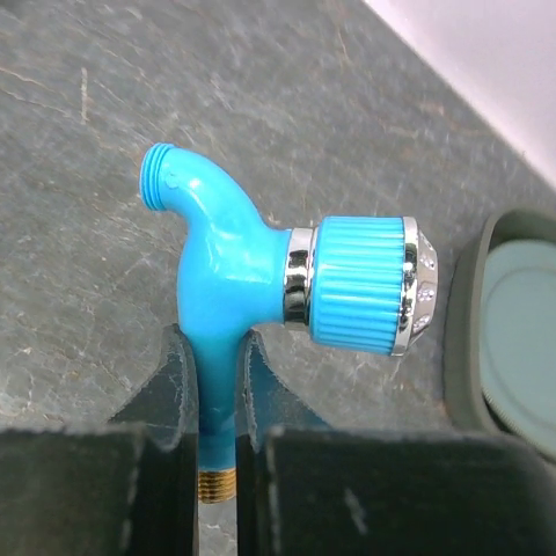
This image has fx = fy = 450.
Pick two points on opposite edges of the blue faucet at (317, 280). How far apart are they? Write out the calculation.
True size ≈ 7.1 cm
Opposite edges: (179, 310), (436, 255)
Size in the image = sqrt((436 - 179)^2 + (310 - 255)^2) = 263 px
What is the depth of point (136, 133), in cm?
43.7
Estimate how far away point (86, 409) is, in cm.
34.8
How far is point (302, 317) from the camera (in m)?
0.118
